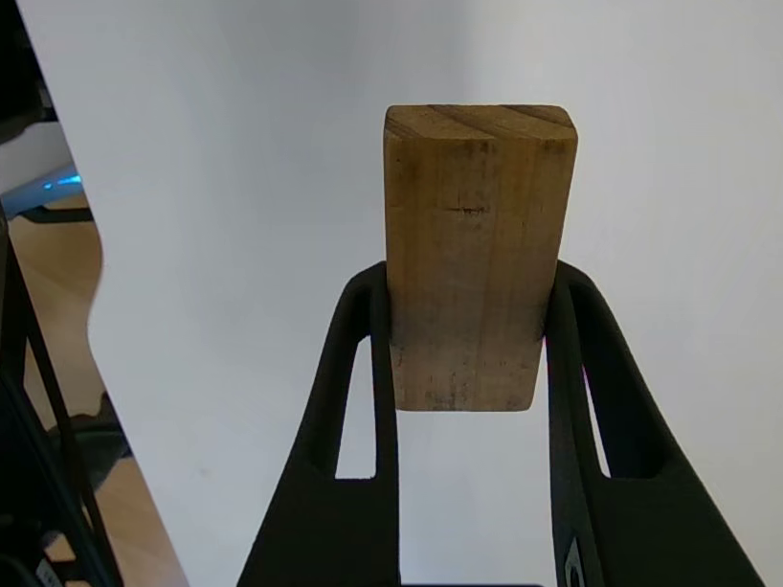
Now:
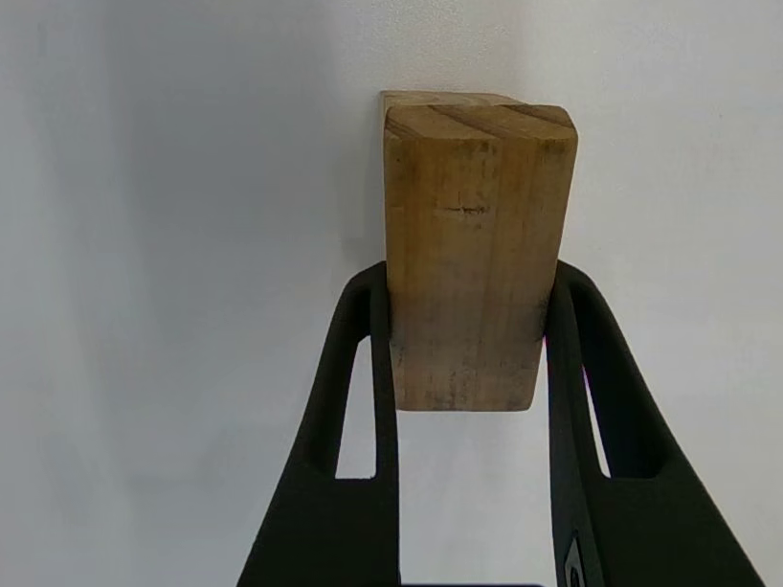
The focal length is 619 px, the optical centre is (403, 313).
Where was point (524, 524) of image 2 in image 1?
[604, 147]
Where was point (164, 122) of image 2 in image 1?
out of view
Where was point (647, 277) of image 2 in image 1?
out of view
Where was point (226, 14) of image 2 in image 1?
out of view
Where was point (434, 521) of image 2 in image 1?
hidden
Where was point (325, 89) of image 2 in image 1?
out of view
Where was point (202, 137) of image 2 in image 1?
out of view
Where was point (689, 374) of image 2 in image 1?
out of view
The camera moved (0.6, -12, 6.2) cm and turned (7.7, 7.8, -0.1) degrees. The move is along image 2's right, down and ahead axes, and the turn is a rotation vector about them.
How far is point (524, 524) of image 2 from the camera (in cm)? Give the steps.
In image 1: (604, 147)
Lens distortion: small
With the camera's turn undone = (604, 147) rotated by (-7.7, -7.8, 0.1) degrees = (510, 238)
Disparity in y = 238 - 524 = -286 px
Pixels from centre = 238 - 313 = -75 px
Depth = (focal length * move down - pixels from centre * move ahead) / disparity = (619 * (-12) - (-75) * 6.2) / (-286) = (-7428 - (-465)) / (-286) = -6963 / (-286) = 24.3 cm
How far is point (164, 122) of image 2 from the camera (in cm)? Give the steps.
In image 1: out of view, so can't triangulate
Depth ≈ 17.0 cm
